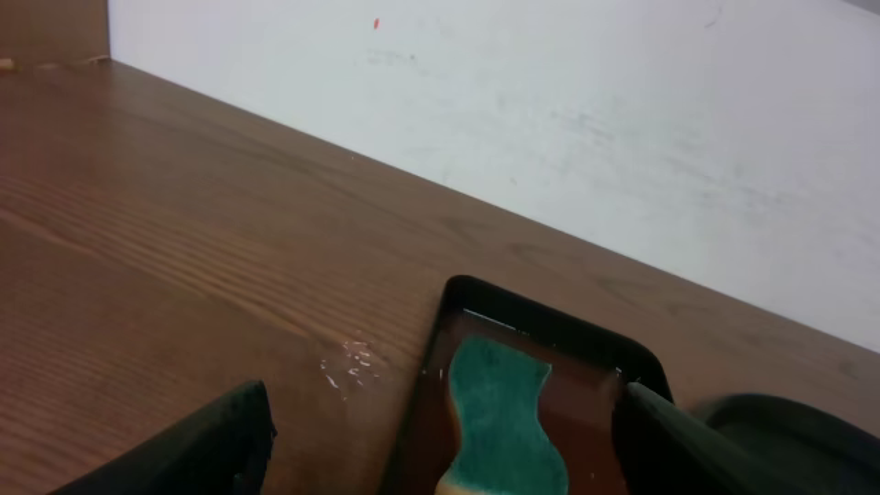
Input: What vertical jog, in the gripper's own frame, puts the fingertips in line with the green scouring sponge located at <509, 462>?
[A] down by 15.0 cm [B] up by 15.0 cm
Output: A
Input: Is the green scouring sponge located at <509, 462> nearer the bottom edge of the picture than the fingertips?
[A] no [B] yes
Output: B
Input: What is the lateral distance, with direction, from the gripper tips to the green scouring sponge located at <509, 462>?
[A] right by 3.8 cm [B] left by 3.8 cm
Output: A
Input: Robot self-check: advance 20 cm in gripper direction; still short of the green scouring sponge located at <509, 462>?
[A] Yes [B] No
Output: B
